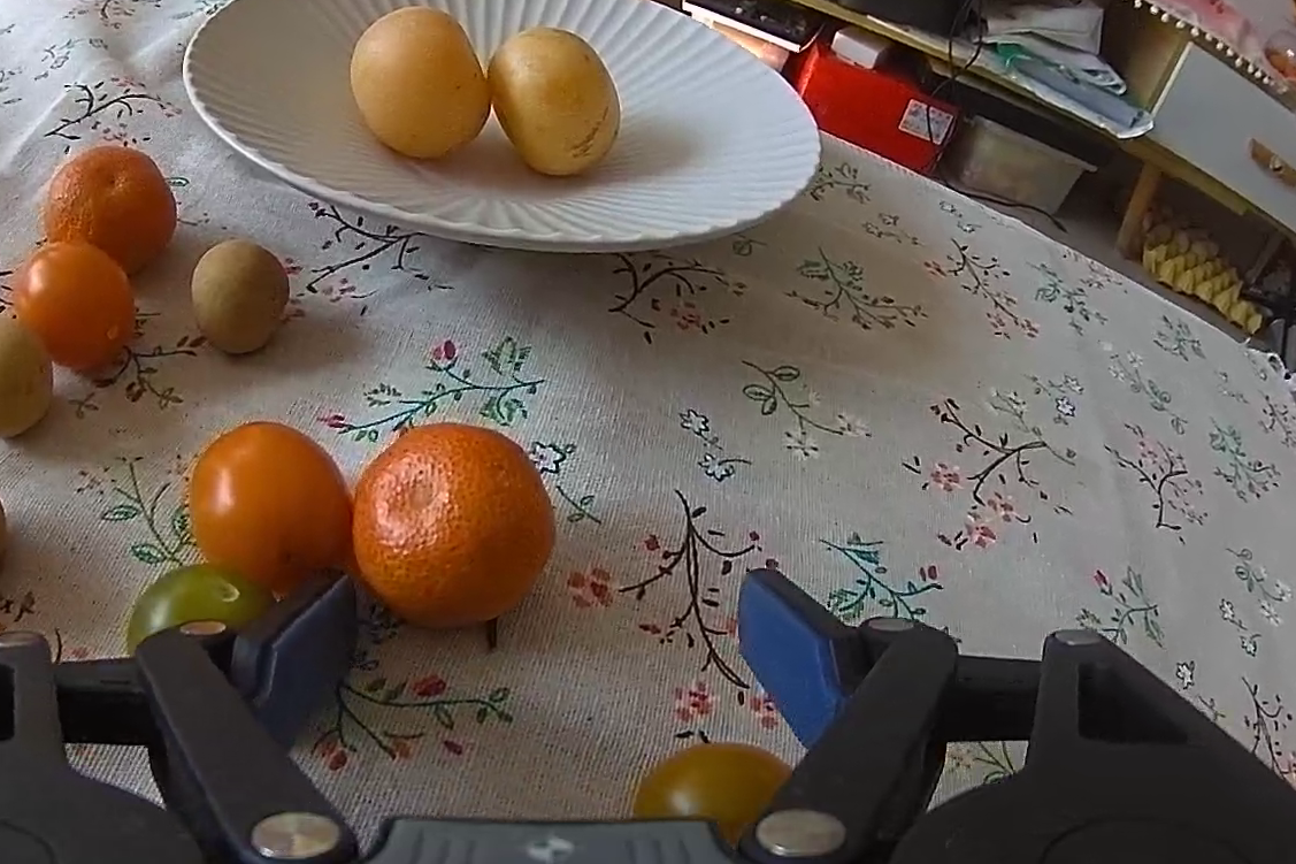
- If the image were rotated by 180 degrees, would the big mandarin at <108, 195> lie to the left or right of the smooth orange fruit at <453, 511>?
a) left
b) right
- b)
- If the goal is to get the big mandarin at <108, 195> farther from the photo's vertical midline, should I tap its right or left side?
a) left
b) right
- b)
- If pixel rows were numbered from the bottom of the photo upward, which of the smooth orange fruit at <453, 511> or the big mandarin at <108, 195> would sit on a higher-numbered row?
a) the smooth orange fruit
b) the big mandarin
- b)
